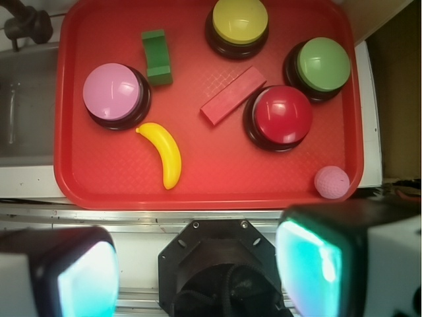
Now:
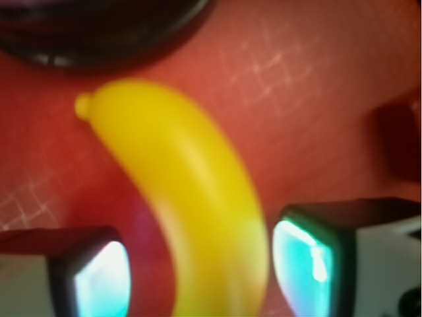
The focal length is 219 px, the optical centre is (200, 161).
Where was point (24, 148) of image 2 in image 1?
[120, 147]
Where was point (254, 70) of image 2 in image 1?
[167, 113]
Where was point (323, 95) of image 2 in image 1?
[186, 112]
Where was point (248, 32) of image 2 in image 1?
[162, 104]
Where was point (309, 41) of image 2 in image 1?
[178, 100]
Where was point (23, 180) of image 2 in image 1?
[121, 154]
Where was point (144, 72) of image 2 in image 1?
[142, 122]
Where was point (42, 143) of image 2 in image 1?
[124, 144]
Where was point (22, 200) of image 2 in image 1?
[122, 159]
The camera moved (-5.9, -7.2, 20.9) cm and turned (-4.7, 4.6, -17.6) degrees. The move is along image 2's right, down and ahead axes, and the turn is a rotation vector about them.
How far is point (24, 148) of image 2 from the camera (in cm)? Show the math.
In image 1: (120, 147)
Lens distortion: too large to triangulate
Depth by eye ≈ 6.3 cm
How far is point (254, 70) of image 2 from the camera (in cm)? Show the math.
In image 1: (167, 113)
Lens distortion: small
Corrected for the turn = (167, 113) rotated by (4.7, -4.6, 17.6) degrees = (168, 82)
Disparity in x = 168 − 254 = -86 px
Pixels from centre = 168 − 200 = -32 px
Depth = (focal length × move right − pixels from centre × move ahead) / disparity = (219 × (-5.9) − (-32) × 20.9) / (-86) = (-1292.1 − (-668.8)) / (-86) = -623.3 / (-86) = 7.2 cm
